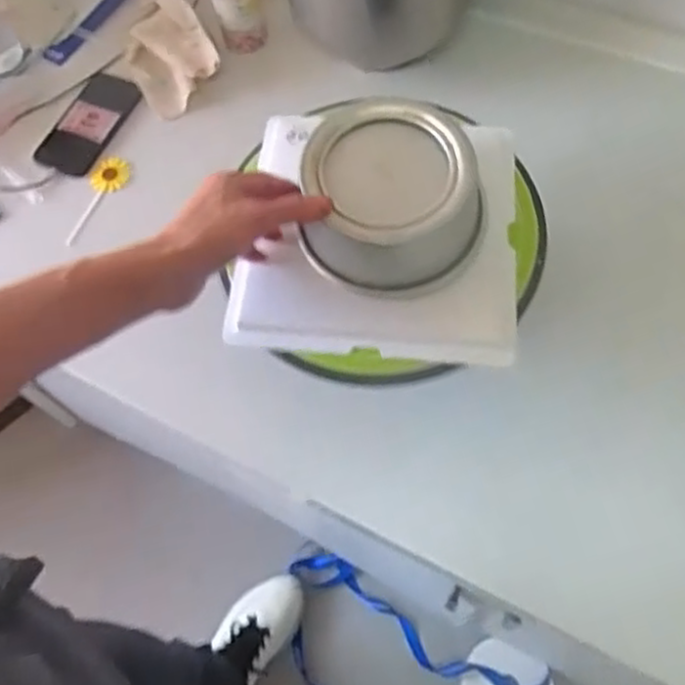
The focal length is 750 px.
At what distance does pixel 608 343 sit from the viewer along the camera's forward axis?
71.3 cm

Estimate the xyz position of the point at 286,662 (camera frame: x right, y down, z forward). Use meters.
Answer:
(-0.091, 0.519, 1.391)

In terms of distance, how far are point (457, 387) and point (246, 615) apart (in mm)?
846

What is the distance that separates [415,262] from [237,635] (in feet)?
3.059

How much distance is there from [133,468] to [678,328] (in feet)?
3.609

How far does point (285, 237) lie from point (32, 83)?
48.9cm

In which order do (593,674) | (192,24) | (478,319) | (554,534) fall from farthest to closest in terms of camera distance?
1. (593,674)
2. (192,24)
3. (554,534)
4. (478,319)

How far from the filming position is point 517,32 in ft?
2.868

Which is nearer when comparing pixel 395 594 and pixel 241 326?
pixel 241 326

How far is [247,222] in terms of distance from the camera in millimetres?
530

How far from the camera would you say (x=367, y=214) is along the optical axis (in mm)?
572

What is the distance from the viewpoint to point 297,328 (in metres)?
0.629

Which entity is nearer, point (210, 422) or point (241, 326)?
point (241, 326)

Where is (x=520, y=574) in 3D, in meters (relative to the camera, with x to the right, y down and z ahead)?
(0.154, 0.192, 0.690)

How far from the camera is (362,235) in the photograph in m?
0.569

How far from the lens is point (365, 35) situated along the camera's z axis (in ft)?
2.730

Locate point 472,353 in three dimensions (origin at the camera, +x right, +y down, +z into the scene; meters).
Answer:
(0.106, 0.005, 0.616)

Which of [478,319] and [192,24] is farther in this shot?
[192,24]

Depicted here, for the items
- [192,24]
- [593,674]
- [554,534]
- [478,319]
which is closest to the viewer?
[478,319]

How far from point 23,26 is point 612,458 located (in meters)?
0.869

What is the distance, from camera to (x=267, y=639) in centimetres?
136.5

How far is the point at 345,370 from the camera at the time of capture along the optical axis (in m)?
0.628

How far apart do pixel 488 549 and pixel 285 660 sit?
0.805 meters
